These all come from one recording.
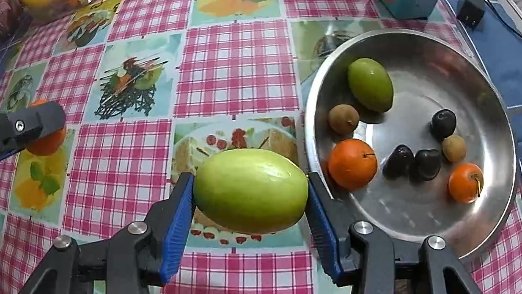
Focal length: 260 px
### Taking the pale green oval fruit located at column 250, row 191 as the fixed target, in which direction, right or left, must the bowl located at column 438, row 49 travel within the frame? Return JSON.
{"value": "left"}

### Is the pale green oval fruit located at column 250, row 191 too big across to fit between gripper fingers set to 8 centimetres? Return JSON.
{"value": false}

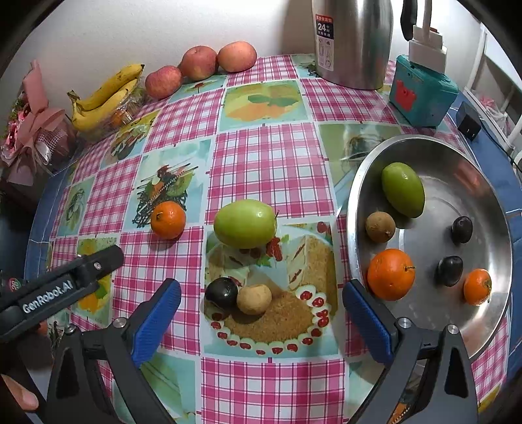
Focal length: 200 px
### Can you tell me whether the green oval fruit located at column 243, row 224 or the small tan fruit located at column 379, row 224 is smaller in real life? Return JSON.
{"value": "small tan fruit"}

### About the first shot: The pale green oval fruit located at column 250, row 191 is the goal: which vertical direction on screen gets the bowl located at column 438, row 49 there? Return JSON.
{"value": "down"}

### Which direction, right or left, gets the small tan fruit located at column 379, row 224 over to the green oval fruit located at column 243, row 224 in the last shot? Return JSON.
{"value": "left"}

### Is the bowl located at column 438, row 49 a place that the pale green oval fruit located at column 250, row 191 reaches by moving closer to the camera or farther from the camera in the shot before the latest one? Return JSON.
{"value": "farther"}

